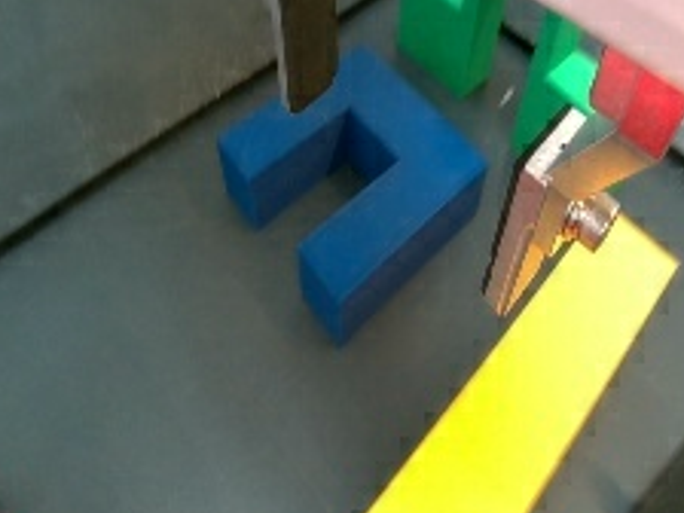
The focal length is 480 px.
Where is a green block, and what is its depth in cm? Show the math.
Position in the image: (450, 7)
Edge pixels: (400, 10), (496, 31)
Apparent size = √((496 - 400)² + (31 - 10)²) = 98 px
Actual size ≈ 6.4 cm
Depth = focal length · actual size / apparent size = 480 · 6.4 / 98 = 31.3 cm
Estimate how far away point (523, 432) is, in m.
0.172
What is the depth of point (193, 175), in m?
0.273
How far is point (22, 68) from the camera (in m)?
0.238
